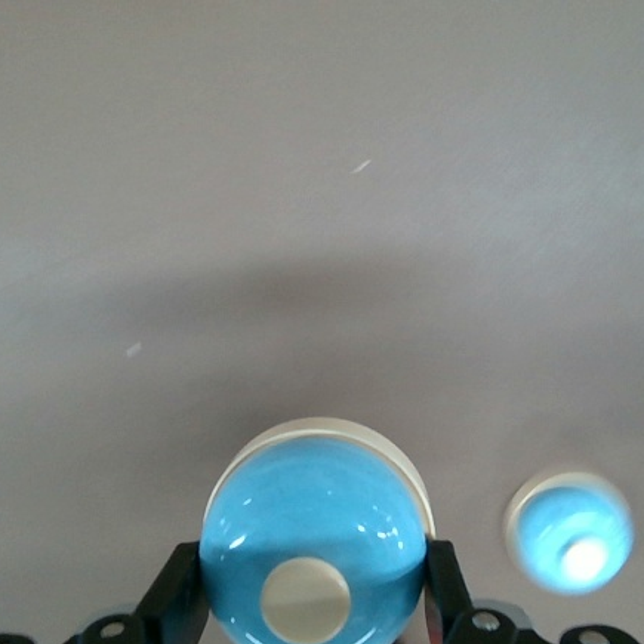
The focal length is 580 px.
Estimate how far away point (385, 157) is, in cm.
30.3
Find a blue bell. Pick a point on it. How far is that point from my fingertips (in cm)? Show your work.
Where the fingertips would meet: pixel (313, 566), depth ≈ 16.4 cm
Blue bell: pixel (313, 567), depth ≈ 12.2 cm
Forward = object depth - fingertip depth = 12.2 - 16.4 = -4.2 cm
Right of the fingertips ≈ 0.3 cm
Down from the fingertips ≈ -1.5 cm
Distance = √(forward² + right² + down²) = √((-4.2)² + 0.3² + (-1.5)²) = 4.5 cm
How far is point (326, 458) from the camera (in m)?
0.135
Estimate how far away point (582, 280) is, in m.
0.304
